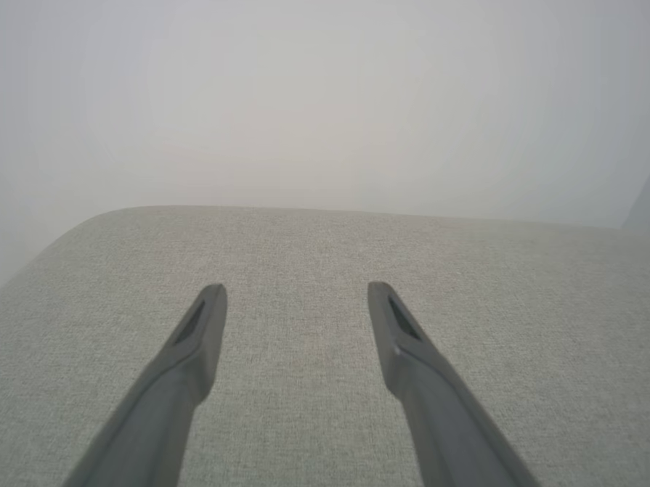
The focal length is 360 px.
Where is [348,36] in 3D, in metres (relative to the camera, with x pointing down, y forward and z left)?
(-0.329, 0.578, -0.038)

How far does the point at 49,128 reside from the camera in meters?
0.618

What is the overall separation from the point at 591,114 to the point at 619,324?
1.658 feet

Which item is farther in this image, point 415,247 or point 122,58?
point 122,58

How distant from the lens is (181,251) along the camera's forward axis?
37.2 cm

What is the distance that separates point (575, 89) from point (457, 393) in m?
0.751

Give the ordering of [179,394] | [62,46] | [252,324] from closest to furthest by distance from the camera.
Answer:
1. [179,394]
2. [252,324]
3. [62,46]

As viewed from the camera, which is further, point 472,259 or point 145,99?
point 145,99

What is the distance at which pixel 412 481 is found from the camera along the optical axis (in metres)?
0.187

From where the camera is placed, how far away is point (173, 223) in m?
0.435

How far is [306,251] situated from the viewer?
0.379 m

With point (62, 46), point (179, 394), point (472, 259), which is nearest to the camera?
point (179, 394)

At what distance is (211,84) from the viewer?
601 millimetres

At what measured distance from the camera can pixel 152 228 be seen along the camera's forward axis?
42.3cm

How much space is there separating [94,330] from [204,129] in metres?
0.461

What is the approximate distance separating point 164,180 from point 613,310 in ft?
2.281

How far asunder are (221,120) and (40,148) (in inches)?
13.97

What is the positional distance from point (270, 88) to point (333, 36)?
5.10 inches

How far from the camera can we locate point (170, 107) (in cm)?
61.5

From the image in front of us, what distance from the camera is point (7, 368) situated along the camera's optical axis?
232mm

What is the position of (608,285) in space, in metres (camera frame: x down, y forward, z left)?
(0.042, 0.359, -0.282)

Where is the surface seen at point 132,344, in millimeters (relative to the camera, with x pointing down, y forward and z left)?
(76, 254, 145)

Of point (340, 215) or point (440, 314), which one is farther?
point (340, 215)
